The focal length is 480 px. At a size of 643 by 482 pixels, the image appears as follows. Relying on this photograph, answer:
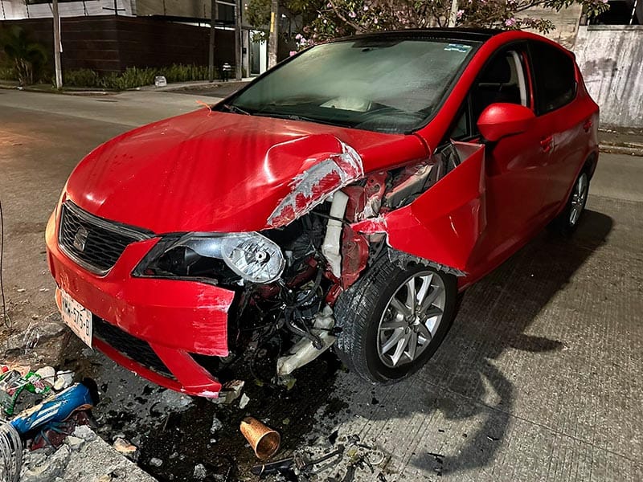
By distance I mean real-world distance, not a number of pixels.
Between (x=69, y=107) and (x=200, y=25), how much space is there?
466 inches

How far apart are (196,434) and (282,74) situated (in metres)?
2.24

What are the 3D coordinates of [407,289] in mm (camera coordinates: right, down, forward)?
(393, 221, 2199)

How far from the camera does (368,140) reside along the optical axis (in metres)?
2.12

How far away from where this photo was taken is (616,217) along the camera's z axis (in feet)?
15.9

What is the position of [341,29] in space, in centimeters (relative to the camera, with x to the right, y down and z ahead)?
(39, -404, 923)

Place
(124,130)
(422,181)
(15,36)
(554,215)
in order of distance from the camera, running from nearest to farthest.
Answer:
(422,181), (554,215), (124,130), (15,36)

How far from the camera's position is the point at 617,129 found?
10.4m

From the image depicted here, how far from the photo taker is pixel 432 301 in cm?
234

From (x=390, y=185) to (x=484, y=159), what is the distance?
44 cm

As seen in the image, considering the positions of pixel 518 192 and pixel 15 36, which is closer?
pixel 518 192

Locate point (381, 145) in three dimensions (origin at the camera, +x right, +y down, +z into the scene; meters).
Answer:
(0.26, -0.41, 2.07)

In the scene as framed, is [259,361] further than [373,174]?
Yes

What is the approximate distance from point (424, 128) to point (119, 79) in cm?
1781

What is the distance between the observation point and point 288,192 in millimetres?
1764

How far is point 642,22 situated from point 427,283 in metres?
11.4

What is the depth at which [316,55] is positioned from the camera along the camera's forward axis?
3230 millimetres

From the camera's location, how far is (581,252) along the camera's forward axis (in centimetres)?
393

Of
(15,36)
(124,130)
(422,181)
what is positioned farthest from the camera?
(15,36)

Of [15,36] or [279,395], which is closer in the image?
[279,395]

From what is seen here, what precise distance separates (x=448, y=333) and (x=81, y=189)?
2017 mm

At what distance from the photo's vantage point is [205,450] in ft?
6.31

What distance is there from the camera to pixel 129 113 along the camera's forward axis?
11.0m
